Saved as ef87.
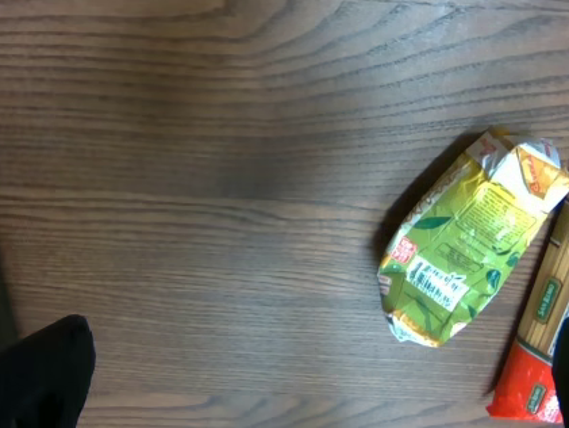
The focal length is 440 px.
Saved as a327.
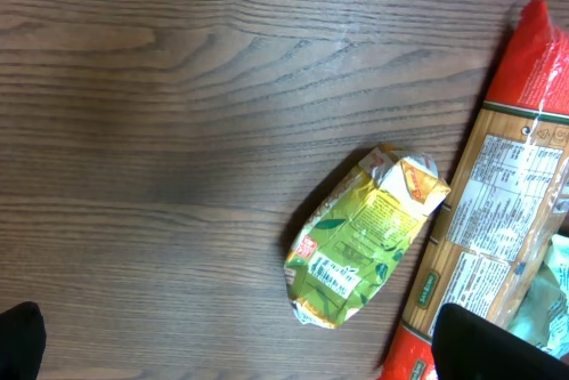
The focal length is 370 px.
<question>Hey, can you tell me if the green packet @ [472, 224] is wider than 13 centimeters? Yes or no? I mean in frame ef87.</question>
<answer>no</answer>
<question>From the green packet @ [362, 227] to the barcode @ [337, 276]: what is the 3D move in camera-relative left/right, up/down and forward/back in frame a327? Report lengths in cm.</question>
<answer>left by 1, down by 4, forward by 2</answer>
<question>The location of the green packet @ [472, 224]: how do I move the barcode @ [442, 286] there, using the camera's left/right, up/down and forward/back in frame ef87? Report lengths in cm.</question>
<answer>right by 1, up by 4, back by 2</answer>
